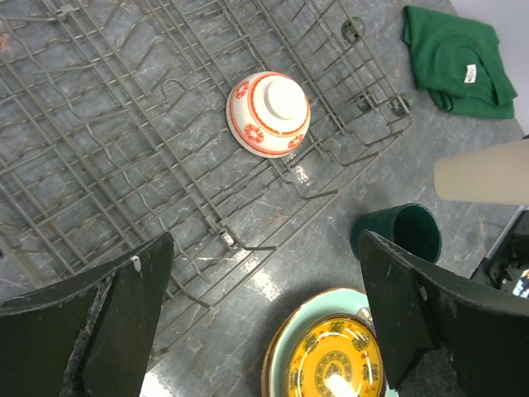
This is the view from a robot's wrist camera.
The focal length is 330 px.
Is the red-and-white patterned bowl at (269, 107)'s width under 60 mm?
No.

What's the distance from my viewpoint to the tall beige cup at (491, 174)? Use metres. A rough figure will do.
That's 0.39 m.

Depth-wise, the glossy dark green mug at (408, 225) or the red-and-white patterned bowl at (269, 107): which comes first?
The red-and-white patterned bowl, by the look of it.

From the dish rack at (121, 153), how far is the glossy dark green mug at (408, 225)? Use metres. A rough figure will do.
~0.39 m

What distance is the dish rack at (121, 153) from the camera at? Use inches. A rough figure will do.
14 in.

